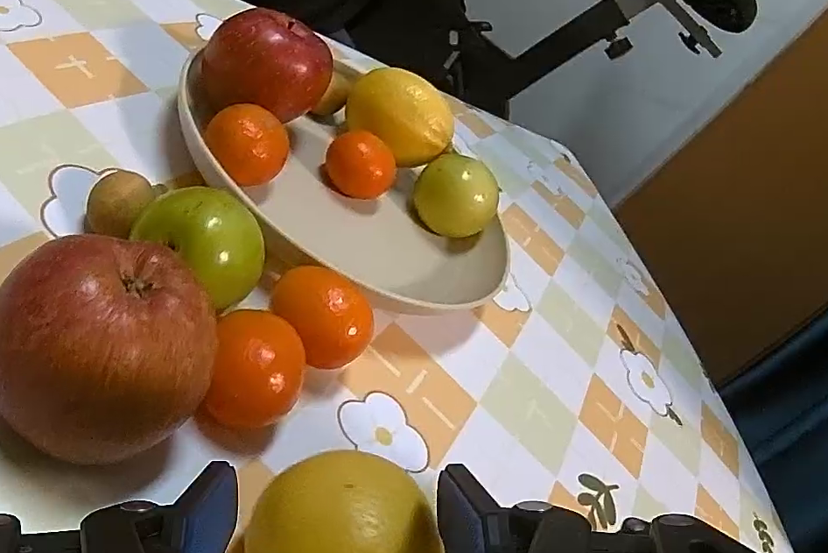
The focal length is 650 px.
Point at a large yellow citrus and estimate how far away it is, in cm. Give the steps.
Position in the image: (394, 104)
Opposite edges: (356, 81), (445, 147)
Span in pixels = √((445 − 356)² + (147 − 81)²) = 111 px
Actual span ≈ 6.2 cm
Depth = focal length × actual span / span in pixels = 650 × 6.2 / 111 = 36.3 cm
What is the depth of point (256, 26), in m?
0.271
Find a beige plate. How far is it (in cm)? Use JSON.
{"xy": [375, 243], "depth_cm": 32.1}
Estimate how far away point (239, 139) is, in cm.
26.5
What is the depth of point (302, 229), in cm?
29.4
